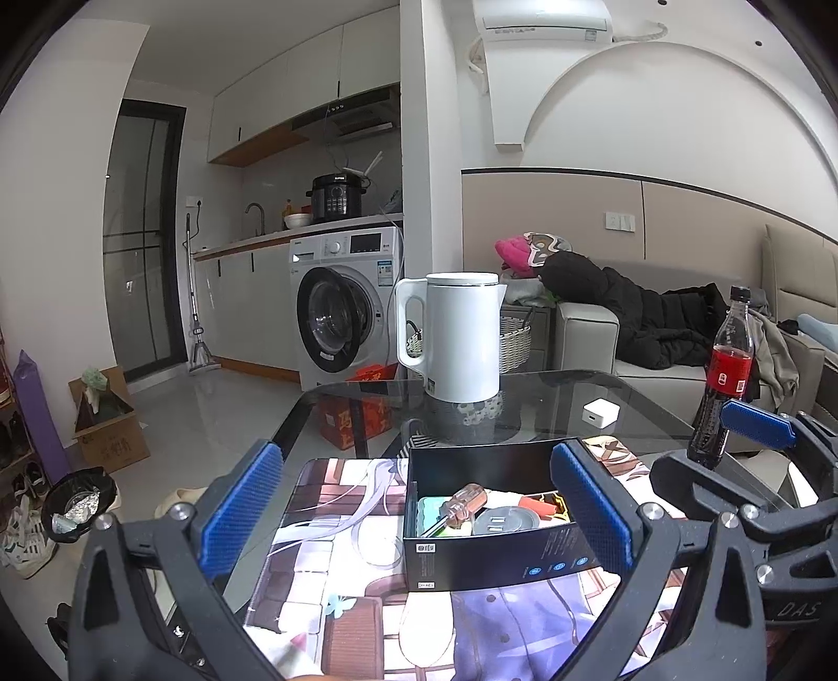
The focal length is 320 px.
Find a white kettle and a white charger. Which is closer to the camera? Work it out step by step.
White kettle: pixel (458, 362), depth: about 55.4 cm
White charger: pixel (601, 412), depth: about 44.3 cm
Depths: 44.3 < 55.4
Closer: white charger
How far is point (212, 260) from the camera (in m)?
1.916
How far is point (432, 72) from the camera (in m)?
1.107
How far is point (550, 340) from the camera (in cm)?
131.6
